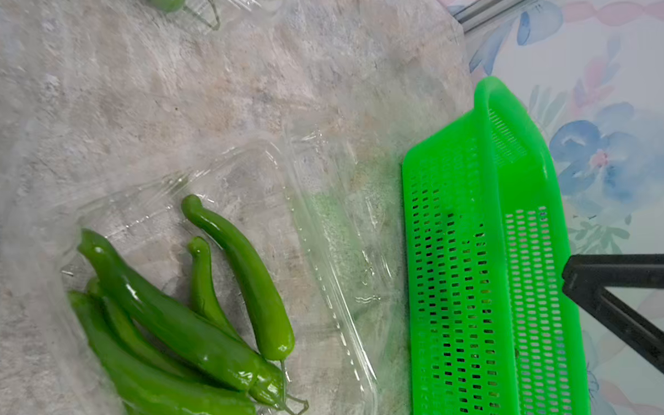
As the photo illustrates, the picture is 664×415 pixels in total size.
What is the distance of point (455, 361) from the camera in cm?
31.5

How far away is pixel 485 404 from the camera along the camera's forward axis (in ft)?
0.946

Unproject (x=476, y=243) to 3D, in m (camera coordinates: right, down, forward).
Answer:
(0.115, 0.030, 0.325)

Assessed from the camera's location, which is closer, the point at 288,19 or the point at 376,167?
the point at 288,19

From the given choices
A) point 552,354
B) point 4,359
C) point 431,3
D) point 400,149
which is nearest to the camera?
point 4,359

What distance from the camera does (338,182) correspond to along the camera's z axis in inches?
12.85

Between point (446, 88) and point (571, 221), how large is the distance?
27.7 cm

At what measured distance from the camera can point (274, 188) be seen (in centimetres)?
26.3

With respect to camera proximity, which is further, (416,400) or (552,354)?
(552,354)

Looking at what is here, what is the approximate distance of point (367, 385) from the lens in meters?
0.303

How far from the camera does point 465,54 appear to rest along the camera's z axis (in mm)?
679

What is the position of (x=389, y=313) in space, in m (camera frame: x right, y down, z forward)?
(0.051, 0.094, 0.350)

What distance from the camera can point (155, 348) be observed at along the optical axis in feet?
0.505

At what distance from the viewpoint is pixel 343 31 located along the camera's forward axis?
1.249 feet

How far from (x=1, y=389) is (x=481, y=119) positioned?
0.355m

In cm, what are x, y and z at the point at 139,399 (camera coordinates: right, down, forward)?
(-8.0, 7.5, 13.8)

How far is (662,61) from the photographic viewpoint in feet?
1.924

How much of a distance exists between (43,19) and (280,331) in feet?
0.615

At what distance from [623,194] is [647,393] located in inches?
10.21

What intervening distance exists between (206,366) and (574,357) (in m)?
0.467

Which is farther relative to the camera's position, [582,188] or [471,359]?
[582,188]

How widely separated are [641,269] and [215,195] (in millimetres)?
226

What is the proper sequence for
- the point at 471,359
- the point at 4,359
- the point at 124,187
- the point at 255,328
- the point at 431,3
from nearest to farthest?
the point at 4,359, the point at 124,187, the point at 255,328, the point at 471,359, the point at 431,3
